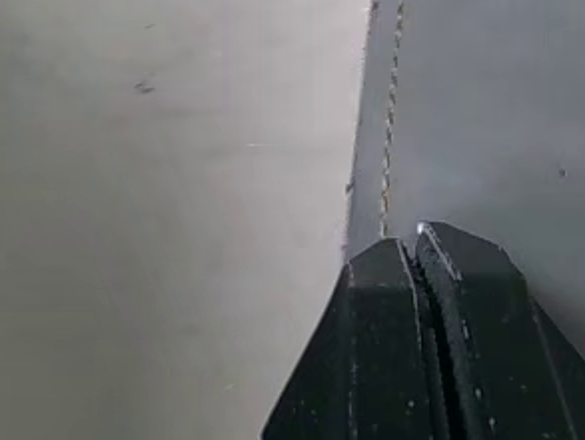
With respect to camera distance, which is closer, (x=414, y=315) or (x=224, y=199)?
(x=414, y=315)

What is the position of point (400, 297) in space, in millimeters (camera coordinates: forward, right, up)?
(74, 10, -7)

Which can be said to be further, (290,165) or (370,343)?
(290,165)

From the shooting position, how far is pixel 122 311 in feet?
0.517

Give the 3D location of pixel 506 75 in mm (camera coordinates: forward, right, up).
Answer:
(111, 30, 21)

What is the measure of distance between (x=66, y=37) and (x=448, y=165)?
0.123m

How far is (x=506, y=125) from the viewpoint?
107mm

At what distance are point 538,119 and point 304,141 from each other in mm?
63

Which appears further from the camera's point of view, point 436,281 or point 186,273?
point 186,273

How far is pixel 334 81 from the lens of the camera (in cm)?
16.4

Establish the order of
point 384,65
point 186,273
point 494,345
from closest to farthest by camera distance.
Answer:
point 494,345, point 384,65, point 186,273

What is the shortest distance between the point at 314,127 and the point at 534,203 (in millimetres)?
68

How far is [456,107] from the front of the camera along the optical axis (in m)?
0.111

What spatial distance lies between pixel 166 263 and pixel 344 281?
0.278 ft

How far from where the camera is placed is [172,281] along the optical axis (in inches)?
6.17

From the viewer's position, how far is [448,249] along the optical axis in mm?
86

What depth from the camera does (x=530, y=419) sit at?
6.1 centimetres

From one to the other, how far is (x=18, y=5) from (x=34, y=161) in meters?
0.050

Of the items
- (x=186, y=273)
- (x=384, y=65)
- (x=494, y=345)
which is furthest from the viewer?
(x=186, y=273)

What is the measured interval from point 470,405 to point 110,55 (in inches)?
5.86

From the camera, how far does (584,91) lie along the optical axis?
106 mm

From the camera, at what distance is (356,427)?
2.42 inches

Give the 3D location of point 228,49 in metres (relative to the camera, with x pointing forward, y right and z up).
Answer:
(0.178, -0.015, 0.038)
